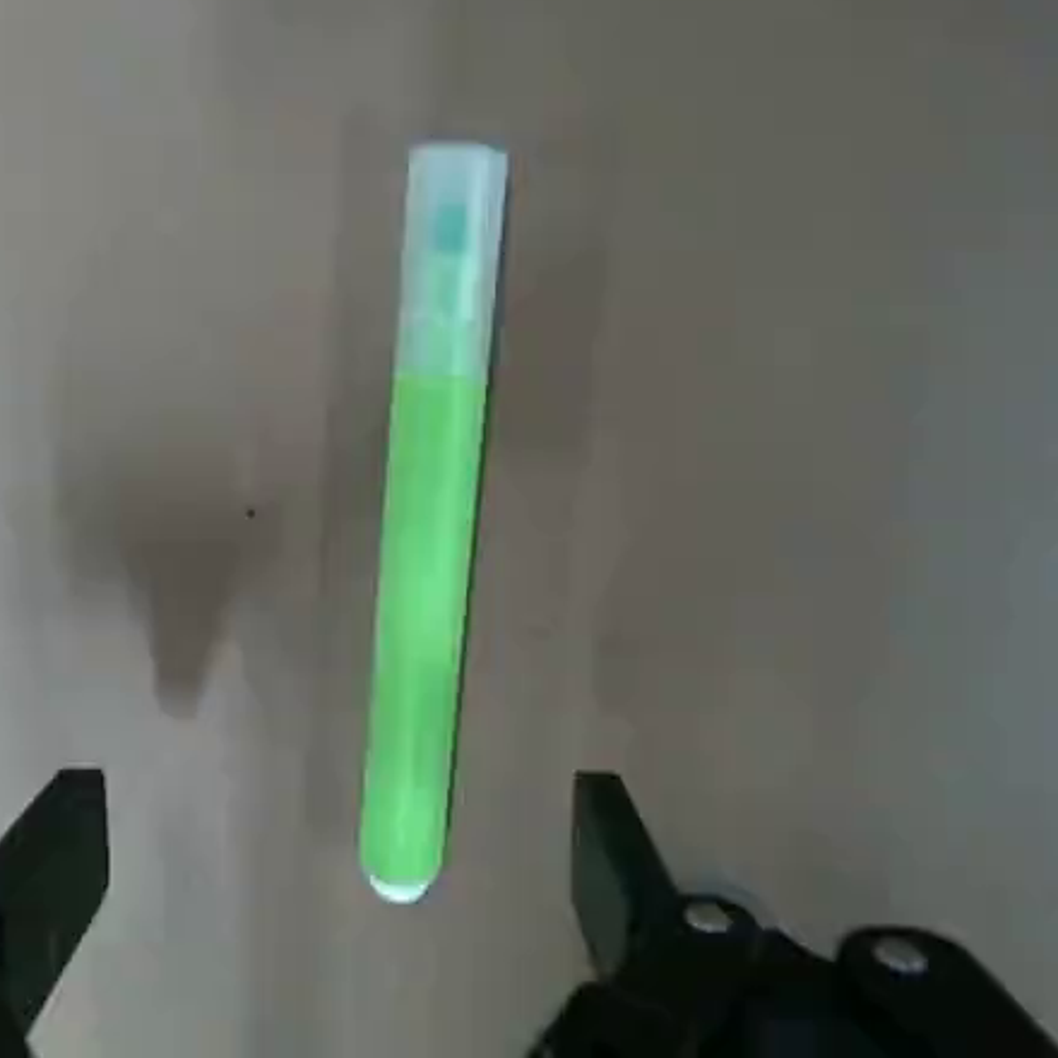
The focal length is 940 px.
How long do you think the green pen located at (455, 186) is?
Answer: approximately 128mm
Give me the depth of the green pen located at (455, 186).
Answer: approximately 140mm
the green pen located at (455, 186), width
Answer: approximately 15mm
